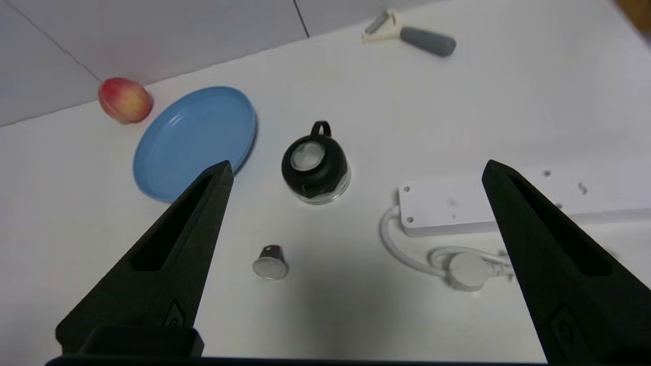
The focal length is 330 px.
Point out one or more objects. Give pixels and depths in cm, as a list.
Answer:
- blue plate [196, 140]: 50.7 cm
- power strip [457, 206]: 30.5 cm

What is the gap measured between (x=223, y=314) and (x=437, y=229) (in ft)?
0.804

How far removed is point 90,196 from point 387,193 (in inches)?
18.47

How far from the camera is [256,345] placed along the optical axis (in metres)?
0.332

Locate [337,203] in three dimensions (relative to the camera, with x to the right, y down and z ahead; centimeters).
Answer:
(1.1, 2.2, 38.5)

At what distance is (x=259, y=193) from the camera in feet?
1.392

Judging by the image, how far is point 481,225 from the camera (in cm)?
30.5

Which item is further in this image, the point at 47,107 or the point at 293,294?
the point at 47,107

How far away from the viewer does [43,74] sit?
58.9cm

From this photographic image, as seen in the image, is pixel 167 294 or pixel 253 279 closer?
pixel 167 294

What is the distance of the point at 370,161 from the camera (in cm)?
39.9

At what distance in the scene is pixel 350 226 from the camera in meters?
0.365

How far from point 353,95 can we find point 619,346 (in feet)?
1.404

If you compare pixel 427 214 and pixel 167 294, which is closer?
pixel 167 294

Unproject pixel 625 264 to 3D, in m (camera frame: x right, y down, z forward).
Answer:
(0.250, 0.066, 0.274)

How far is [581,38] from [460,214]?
292mm

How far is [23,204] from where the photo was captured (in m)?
0.562

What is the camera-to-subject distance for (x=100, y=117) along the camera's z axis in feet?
2.044
